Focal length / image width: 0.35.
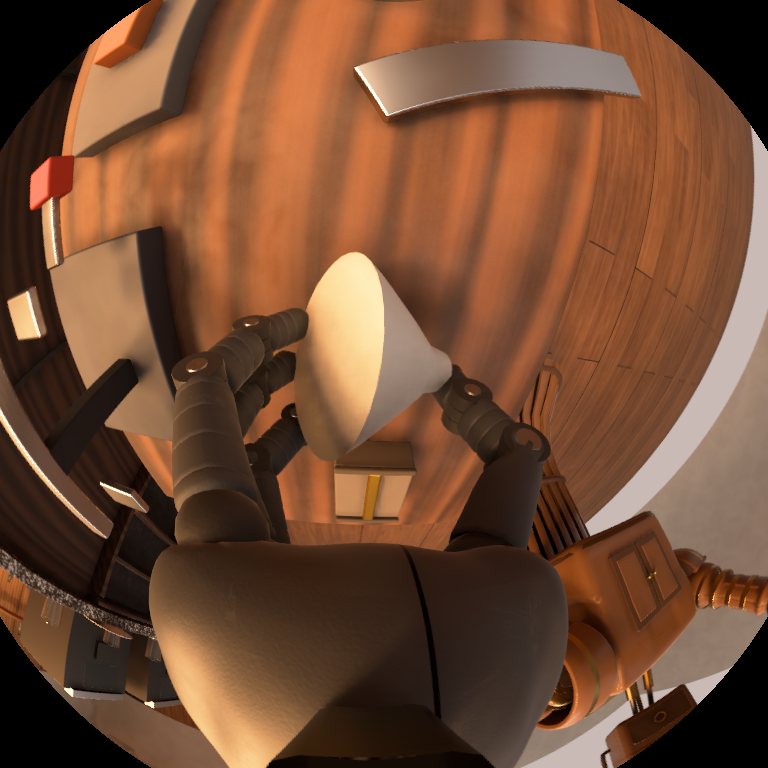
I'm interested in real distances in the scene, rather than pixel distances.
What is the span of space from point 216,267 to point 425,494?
27.1cm

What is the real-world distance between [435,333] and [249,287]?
11.5cm

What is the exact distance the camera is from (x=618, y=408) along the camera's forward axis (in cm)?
129.2

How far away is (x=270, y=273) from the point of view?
0.133 m

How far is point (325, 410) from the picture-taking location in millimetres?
89

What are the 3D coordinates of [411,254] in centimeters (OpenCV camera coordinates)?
(1.5, -6.9, 13.3)

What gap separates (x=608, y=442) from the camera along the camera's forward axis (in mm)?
1500

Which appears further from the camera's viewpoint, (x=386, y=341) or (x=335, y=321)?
(x=335, y=321)

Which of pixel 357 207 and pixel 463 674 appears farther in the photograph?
pixel 357 207

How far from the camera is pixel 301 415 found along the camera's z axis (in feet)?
0.365

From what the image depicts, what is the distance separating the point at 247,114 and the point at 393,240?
11.2 centimetres

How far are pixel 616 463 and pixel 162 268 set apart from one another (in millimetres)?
2863

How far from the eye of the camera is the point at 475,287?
14.5 cm

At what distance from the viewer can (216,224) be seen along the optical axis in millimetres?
112

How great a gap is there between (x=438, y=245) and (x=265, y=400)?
0.117 m

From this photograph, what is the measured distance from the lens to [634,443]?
62.73 inches

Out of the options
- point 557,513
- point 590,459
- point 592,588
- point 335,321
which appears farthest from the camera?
point 590,459

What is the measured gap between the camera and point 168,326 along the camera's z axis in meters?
0.134

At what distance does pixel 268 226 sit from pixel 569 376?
138.4 cm

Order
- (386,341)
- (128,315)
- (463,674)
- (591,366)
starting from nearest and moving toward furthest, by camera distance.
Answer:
1. (463,674)
2. (386,341)
3. (128,315)
4. (591,366)

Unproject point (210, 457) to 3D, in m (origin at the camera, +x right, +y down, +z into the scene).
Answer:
(-0.034, 0.014, 0.044)

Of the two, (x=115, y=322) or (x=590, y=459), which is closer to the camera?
(x=115, y=322)

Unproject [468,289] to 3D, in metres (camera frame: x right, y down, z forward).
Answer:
(0.049, -0.055, 0.146)
